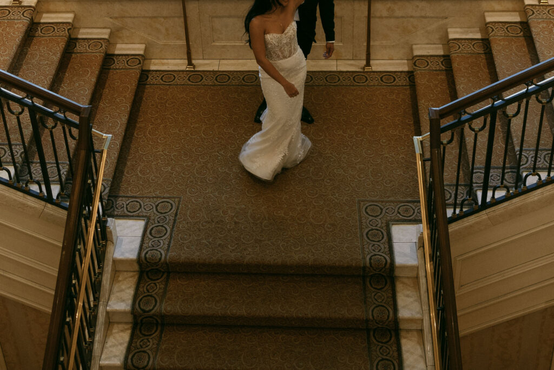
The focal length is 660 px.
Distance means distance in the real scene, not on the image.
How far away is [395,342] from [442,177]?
4.25 feet

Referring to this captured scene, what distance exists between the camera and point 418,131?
19.0 ft

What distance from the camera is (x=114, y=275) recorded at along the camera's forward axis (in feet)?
16.0

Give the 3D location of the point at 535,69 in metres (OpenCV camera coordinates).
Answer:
(1.60, -0.71, 4.06)

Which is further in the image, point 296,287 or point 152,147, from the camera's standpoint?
point 152,147

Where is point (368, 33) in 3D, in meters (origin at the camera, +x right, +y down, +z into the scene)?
(0.89, -1.47, 6.40)

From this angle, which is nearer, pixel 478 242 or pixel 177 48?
pixel 478 242

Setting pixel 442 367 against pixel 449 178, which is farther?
pixel 449 178

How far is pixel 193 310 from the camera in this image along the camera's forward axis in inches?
184

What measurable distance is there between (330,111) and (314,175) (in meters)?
0.88

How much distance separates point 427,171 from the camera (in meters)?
5.32

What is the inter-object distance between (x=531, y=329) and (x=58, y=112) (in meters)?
4.01

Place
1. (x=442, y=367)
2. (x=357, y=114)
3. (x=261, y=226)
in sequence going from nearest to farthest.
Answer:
(x=442, y=367) → (x=261, y=226) → (x=357, y=114)

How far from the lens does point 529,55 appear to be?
6.03 metres

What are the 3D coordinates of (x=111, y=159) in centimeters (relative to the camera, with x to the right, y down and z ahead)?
(-138, -21, 550)

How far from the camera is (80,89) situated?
19.9ft

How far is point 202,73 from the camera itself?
21.5ft

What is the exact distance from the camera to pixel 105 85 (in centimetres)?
628

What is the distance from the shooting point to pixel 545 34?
598cm

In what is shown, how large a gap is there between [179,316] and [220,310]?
0.97 feet

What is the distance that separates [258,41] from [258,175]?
3.84ft

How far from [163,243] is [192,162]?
0.93m

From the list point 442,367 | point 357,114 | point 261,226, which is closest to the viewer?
point 442,367
